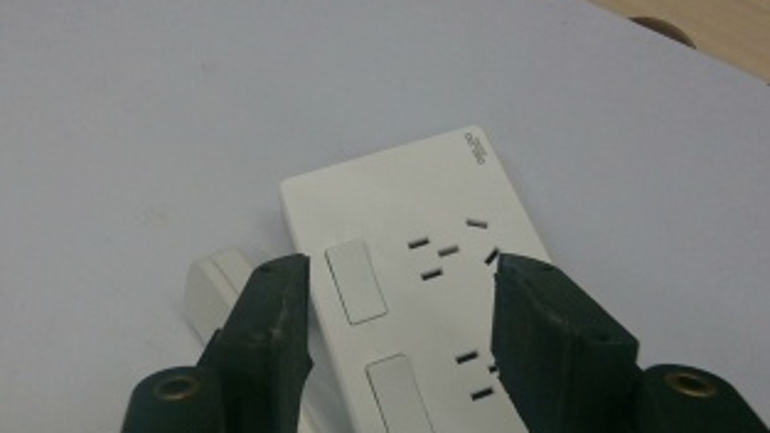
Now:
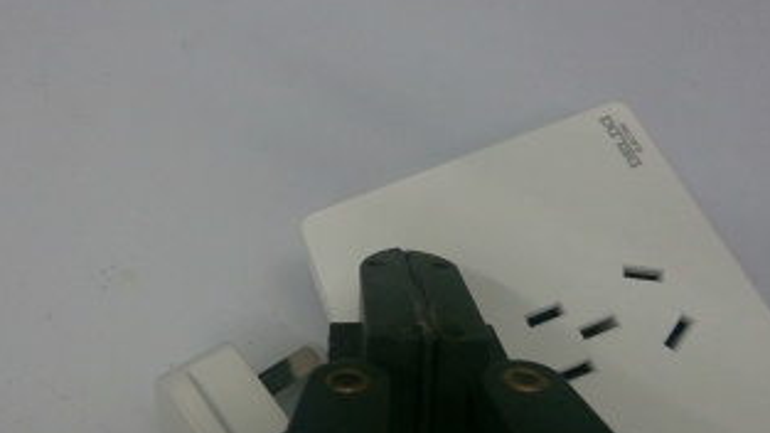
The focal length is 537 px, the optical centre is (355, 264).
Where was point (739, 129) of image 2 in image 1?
[561, 149]
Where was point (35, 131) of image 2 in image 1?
[95, 117]
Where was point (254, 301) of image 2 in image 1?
[245, 237]
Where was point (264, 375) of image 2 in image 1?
[251, 277]
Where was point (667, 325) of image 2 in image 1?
[487, 252]
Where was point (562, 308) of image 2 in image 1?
[428, 240]
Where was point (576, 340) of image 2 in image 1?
[435, 258]
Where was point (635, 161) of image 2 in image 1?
[481, 160]
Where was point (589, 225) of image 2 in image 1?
[450, 195]
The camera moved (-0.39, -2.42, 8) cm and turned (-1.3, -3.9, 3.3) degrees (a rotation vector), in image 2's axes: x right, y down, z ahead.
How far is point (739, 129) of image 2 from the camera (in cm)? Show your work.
Same point in image 1: (561, 149)
Lens distortion: small
Without the rotation = (561, 149) rotated by (1.3, 3.9, -3.3) degrees = (598, 119)
Shift in x = 598 − 739 = -141 px
Pixels from centre = 598 − 355 = 243 px
Depth = (focal length × move right − pixels from centre × move ahead) ÷ shift = (537 × (-0.39) − 243 × 8) ÷ (-141) = (-209.43 − 1944) ÷ (-141) = -2153.43 ÷ (-141) = 15.3 cm
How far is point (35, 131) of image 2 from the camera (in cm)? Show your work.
Same point in image 1: (95, 117)
Lens distortion: small
Without the rotation = (95, 117) rotated by (1.3, 3.9, -3.3) degrees = (129, 122)
Shift in x = 129 − 35 = 94 px
Pixels from centre = 129 − 355 = -226 px
Depth = (focal length × move right − pixels from centre × move ahead) ÷ shift = (537 × (-0.39) − (-226) × 8) ÷ 94 = (-209.43 − (-1808)) ÷ 94 = 1598.57 ÷ 94 = 17.0 cm
